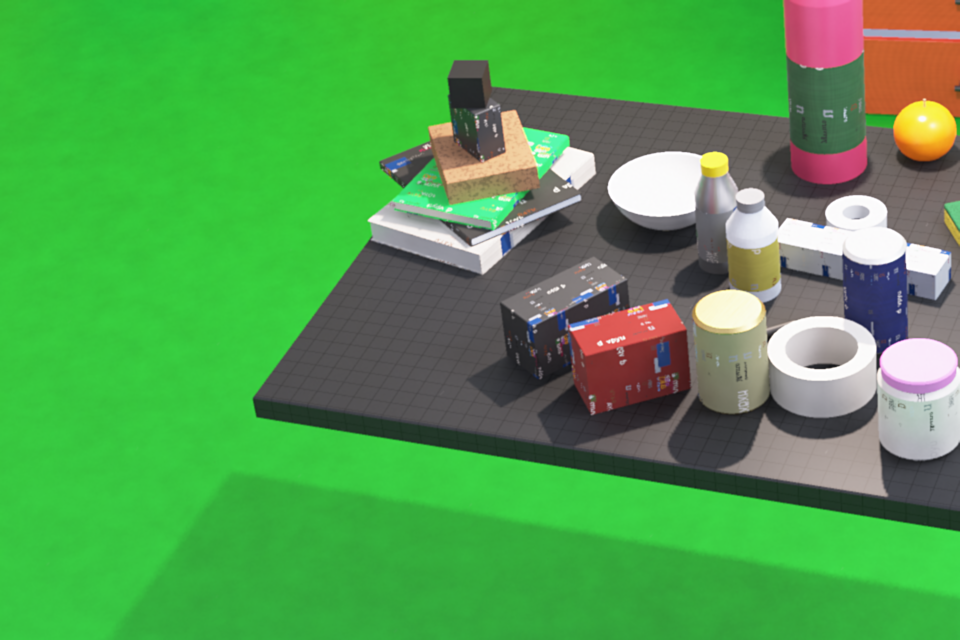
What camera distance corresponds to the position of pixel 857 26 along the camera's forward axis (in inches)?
111.80

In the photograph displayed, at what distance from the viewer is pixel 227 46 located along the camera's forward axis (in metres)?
5.046

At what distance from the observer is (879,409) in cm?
251.2

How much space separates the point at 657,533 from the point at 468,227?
949 mm

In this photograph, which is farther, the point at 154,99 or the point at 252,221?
the point at 154,99

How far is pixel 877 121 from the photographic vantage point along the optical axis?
4.543m

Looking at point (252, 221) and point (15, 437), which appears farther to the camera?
point (252, 221)

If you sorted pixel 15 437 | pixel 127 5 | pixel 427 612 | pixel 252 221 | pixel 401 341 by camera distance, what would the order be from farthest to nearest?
pixel 127 5 → pixel 252 221 → pixel 15 437 → pixel 427 612 → pixel 401 341

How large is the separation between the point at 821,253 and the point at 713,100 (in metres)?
1.923

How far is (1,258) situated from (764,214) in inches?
83.54

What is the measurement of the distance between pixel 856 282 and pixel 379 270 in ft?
1.896

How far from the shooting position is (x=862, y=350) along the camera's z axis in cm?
259.1

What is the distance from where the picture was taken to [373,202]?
4.511 meters

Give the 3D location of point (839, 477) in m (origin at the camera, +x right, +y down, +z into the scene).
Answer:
(0.356, 0.156, 2.506)

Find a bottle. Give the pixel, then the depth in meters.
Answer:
[753, 247], 2.720 meters

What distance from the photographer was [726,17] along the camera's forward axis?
4915 millimetres

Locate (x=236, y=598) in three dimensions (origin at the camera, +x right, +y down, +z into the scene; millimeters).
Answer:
(-353, 404, 3676)

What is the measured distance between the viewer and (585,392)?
2.633 m
